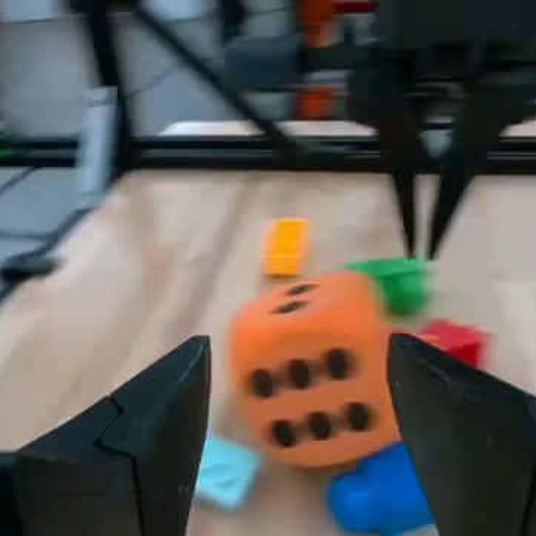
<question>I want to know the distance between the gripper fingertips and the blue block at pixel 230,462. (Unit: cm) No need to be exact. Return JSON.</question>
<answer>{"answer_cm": 18}</answer>
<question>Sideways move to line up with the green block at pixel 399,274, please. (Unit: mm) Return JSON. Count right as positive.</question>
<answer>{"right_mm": 101}</answer>
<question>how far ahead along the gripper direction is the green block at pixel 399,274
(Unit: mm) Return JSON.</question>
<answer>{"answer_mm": 243}</answer>
